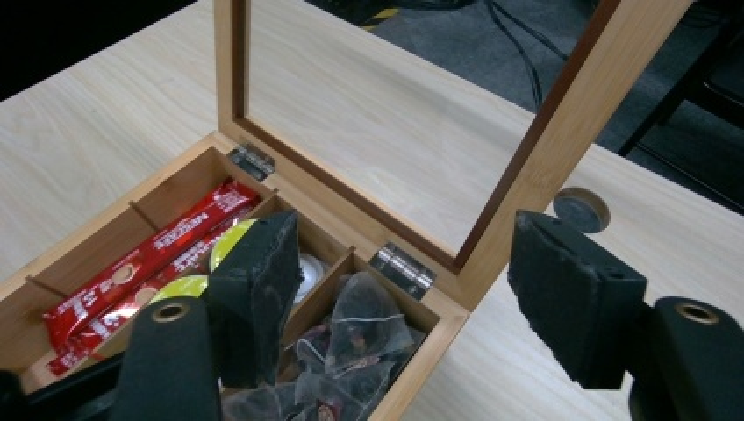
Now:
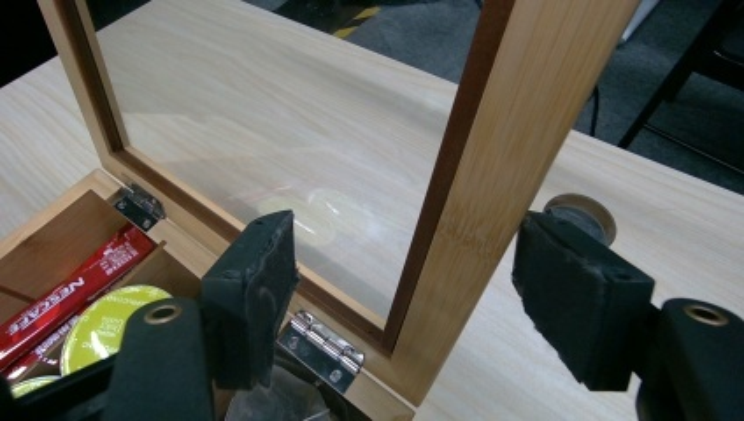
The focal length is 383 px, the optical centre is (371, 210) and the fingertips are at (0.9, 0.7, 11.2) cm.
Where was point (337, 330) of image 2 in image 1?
[417, 257]
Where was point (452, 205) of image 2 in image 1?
[530, 162]
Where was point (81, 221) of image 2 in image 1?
[200, 171]
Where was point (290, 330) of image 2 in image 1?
[378, 258]
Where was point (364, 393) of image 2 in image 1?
[433, 301]
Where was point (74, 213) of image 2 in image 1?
[197, 163]
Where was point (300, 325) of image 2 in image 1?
[386, 255]
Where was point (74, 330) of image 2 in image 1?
[214, 247]
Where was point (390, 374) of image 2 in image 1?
[455, 287]
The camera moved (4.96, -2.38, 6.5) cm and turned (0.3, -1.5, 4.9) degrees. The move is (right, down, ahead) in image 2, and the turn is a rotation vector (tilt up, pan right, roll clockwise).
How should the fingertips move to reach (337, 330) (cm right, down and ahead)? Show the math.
Same point in image 1: (417, 257)
Lens distortion: small
With the camera's turn undone = (417, 257) rotated by (-0.3, 1.5, -4.9) degrees = (431, 255)
Disparity in x = 431 - 337 = 94 px
Pixels from centre = 431 - 371 = 60 px
Depth = (focal length × move right - pixels from centre × move ahead) / disparity = (383 × 4.96 - 60 × 6.5) / 94 = (1899.68 - 390) / 94 = 1509.68 / 94 = 16.1 cm
Right of the camera = (x - centre x) × depth / focal length = (337 - 371) × 16.1 / 383 = -1.4 cm
Down from the camera = (y - centre y) × depth / focal length = (330 - 210) × 16.1 / 383 = 5.0 cm
From the fingertips = (right, down, depth) - fingertips = (-1.4, 5.0, 16.1) - (0.9, 0.7, 11.2) = (-2.3, 4.3, 4.9) cm
Is that point where the fingertips would close? no
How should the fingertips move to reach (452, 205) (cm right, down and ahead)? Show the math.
Same point in image 1: (530, 162)
Lens distortion: small
With the camera's turn undone = (530, 162) rotated by (-0.3, 1.5, -4.9) degrees = (537, 150)
Disparity in x = 537 - 452 = 85 px
Pixels from centre = 537 - 371 = 166 px
Depth = (focal length × move right - pixels from centre × move ahead) / disparity = (383 × 4.96 - 166 × 6.5) / 85 = (1899.68 - 1079) / 85 = 820.68 / 85 = 9.7 cm
Right of the camera = (x - centre x) × depth / focal length = (452 - 371) × 9.7 / 383 = 2.1 cm
Down from the camera = (y - centre y) × depth / focal length = (205 - 210) × 9.7 / 383 = -0.1 cm
From the fingertips = (right, down, depth) - fingertips = (2.1, -0.1, 9.7) - (0.9, 0.7, 11.2) = (1.2, -0.8, -1.5) cm
Is that point where the fingertips would close? maybe
